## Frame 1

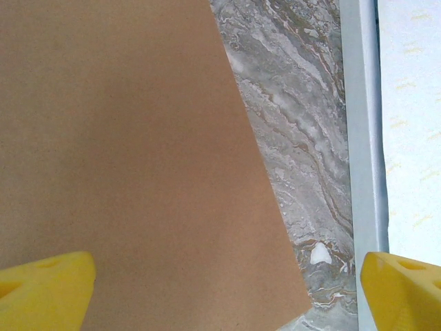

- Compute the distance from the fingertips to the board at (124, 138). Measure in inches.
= 5.0
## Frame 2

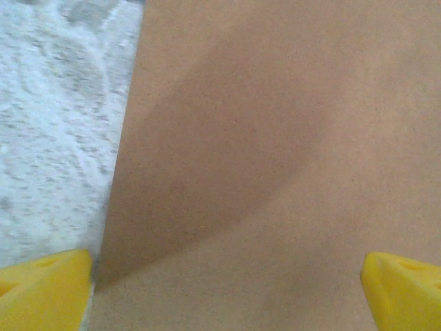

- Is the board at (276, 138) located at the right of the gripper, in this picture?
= Yes
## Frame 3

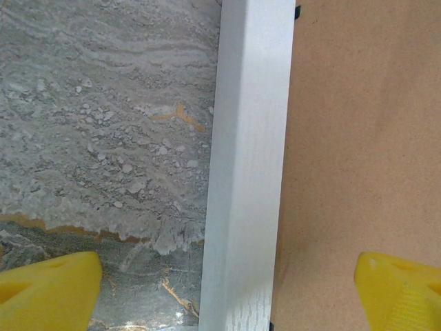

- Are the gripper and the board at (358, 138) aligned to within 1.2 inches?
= No
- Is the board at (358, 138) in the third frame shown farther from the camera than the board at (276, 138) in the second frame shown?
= Yes
